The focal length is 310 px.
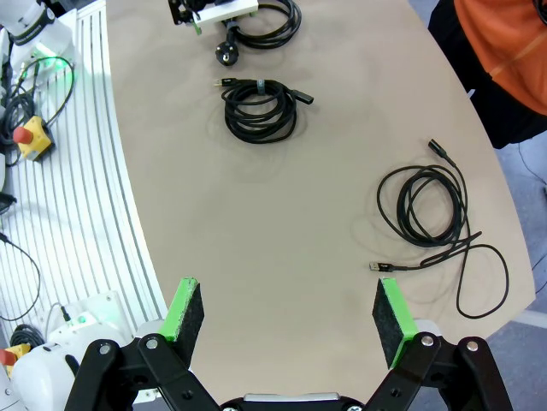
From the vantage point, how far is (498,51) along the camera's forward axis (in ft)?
1.391

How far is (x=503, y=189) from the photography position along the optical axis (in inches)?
17.32

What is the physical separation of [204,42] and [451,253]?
53.3 centimetres

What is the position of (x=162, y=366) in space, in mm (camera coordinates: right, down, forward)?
(-35, 49, 87)

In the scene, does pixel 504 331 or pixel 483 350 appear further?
pixel 504 331

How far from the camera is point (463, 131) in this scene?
45.4cm

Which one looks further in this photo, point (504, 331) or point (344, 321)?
point (504, 331)

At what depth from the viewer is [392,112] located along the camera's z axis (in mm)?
457

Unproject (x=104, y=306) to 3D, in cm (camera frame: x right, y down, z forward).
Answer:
(-33.8, 18.9, 54.5)

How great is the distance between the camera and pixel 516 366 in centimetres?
121.1

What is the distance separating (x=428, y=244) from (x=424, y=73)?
29.8cm

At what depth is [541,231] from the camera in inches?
51.07

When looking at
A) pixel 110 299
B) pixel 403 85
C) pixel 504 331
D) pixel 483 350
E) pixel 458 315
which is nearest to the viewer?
pixel 483 350

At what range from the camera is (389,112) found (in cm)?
45.7

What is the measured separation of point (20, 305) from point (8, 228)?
194 mm

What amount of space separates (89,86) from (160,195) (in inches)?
17.39

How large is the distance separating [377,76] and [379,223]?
0.802 feet

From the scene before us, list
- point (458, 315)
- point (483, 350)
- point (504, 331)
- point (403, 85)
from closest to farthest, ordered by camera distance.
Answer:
1. point (483, 350)
2. point (458, 315)
3. point (403, 85)
4. point (504, 331)

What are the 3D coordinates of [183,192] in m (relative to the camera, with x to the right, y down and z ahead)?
(-0.130, -0.029, 0.439)

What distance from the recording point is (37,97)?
2.069 feet

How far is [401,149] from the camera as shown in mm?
448

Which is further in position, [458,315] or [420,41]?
[420,41]

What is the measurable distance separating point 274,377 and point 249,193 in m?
0.265
